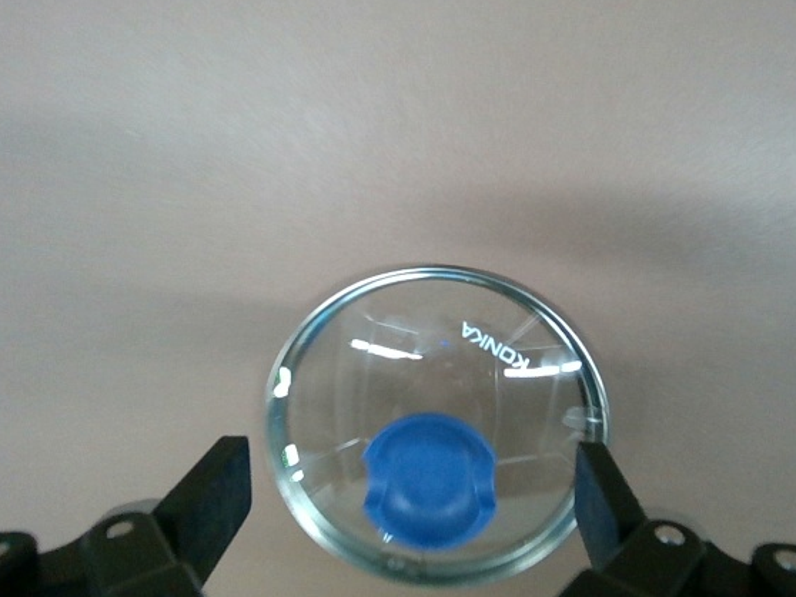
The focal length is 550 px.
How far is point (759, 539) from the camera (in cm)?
28.8
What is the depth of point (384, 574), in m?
0.292
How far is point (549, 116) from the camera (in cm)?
25.7
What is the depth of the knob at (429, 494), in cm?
23.3
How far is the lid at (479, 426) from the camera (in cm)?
28.1
